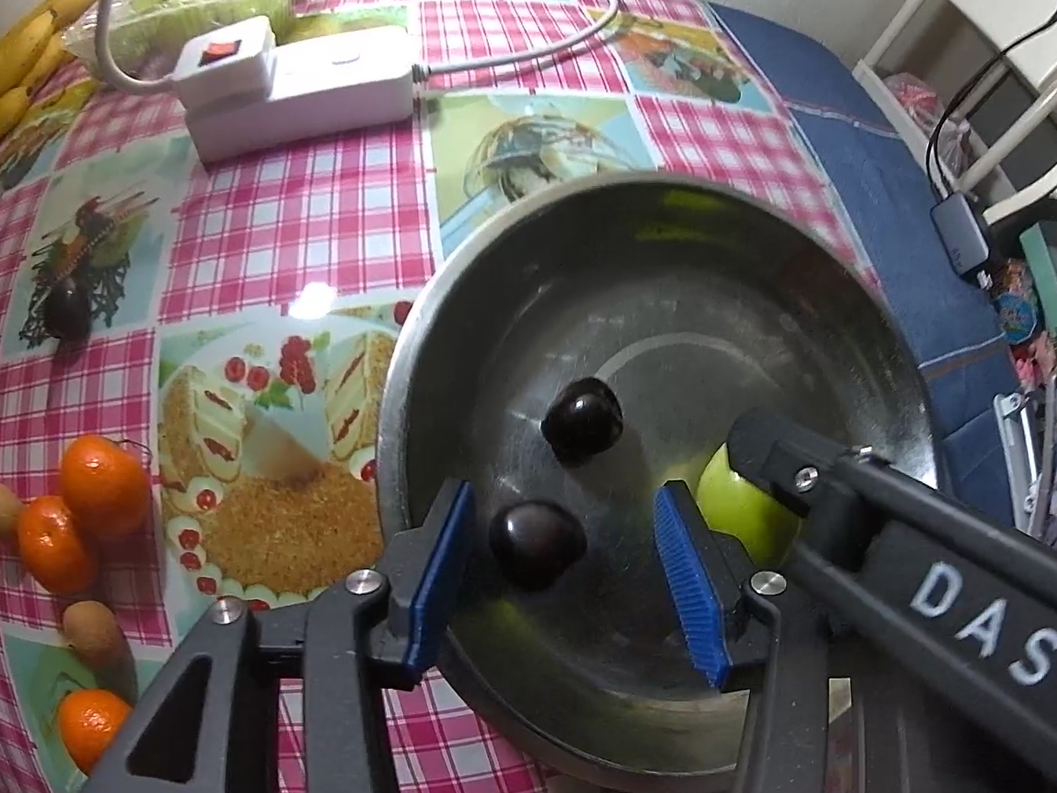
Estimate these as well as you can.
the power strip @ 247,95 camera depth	6.1 in
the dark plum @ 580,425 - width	1.0 in
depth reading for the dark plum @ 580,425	5.8 in
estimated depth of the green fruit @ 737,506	5.4 in
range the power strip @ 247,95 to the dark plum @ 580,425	7.8 in
